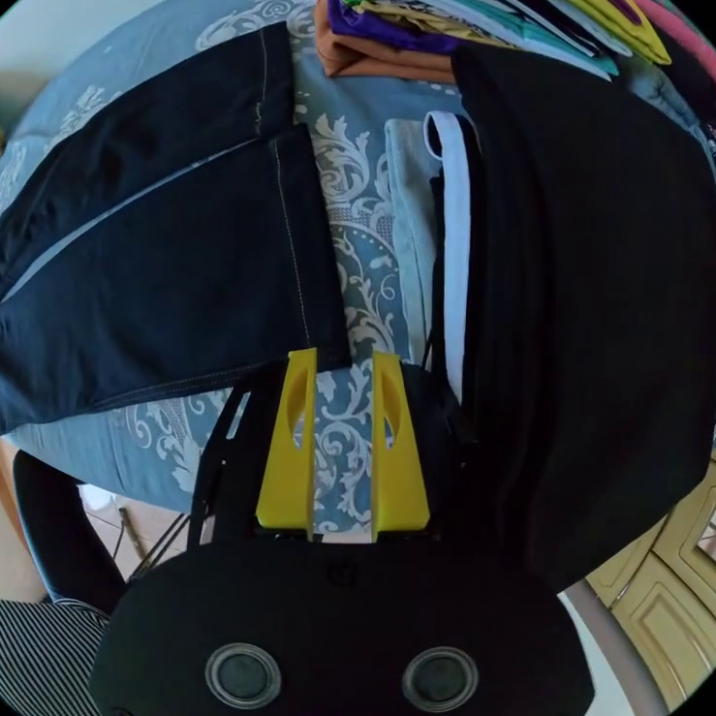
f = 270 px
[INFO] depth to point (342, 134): 24 centimeters
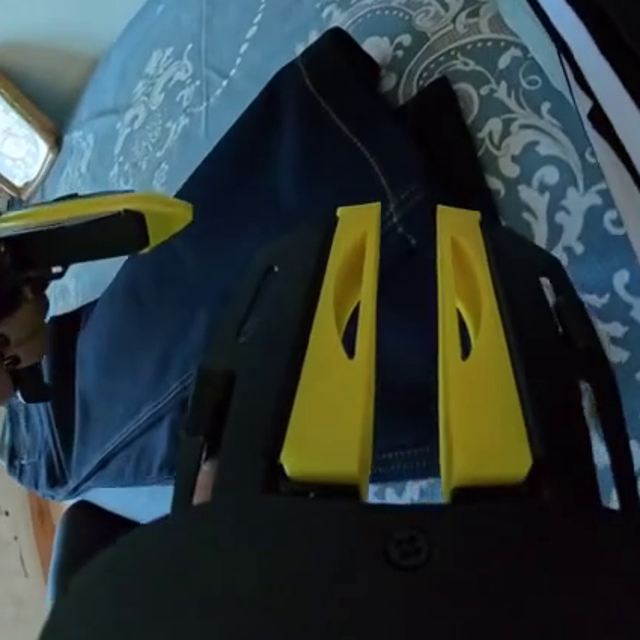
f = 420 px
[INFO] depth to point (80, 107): 113 centimeters
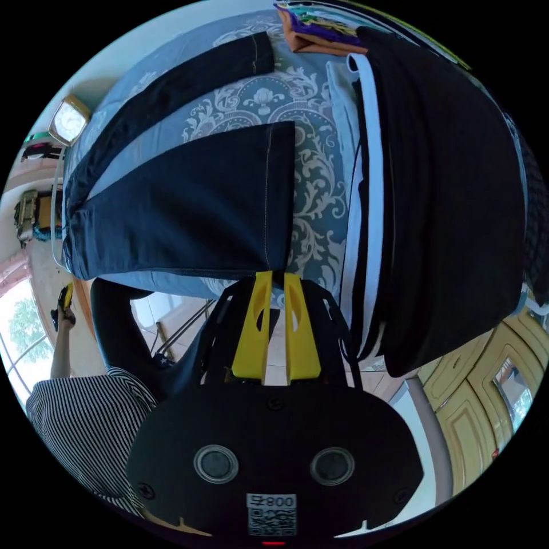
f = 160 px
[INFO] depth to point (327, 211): 23 centimeters
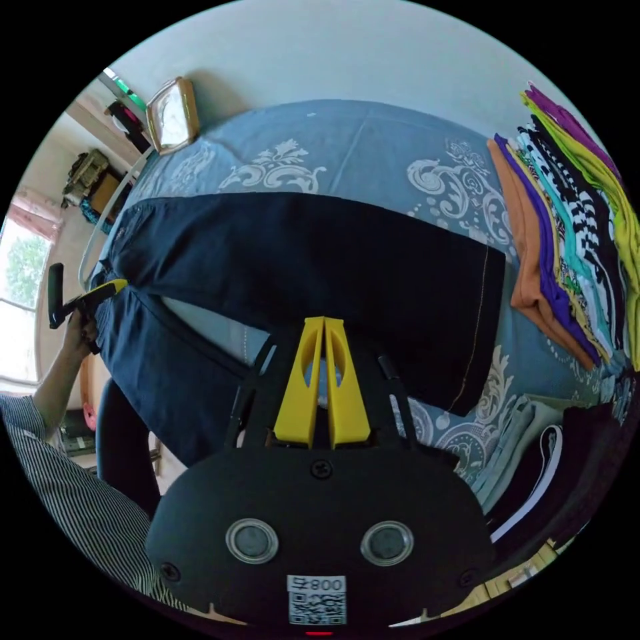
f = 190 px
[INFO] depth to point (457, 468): 19 centimeters
